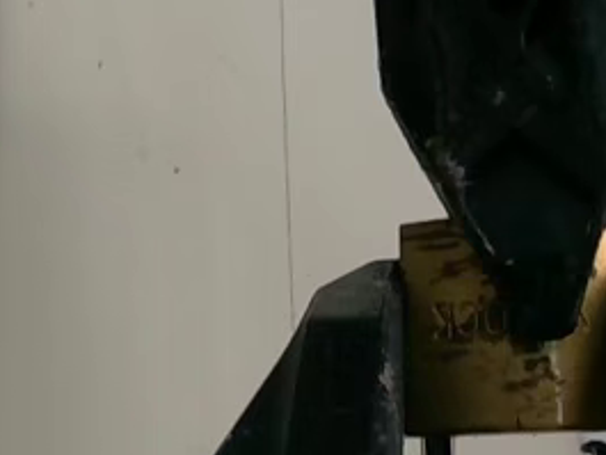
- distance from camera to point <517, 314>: 8.6 cm
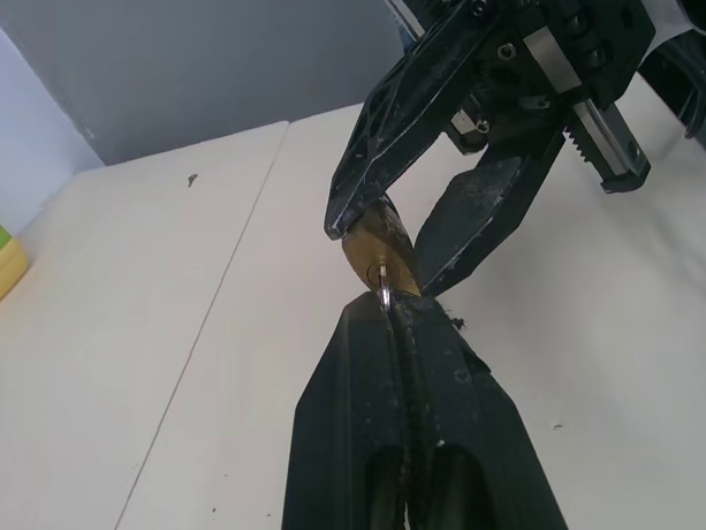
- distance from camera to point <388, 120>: 10.8 cm
